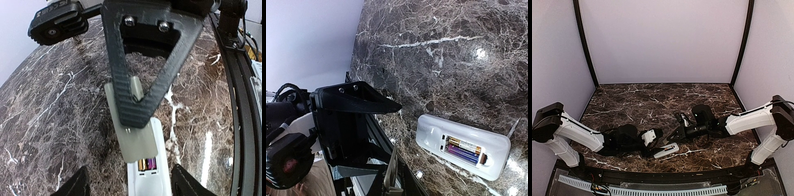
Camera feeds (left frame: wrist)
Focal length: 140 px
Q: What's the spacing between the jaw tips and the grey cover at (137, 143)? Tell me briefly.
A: 2.7 centimetres from the fingertips.
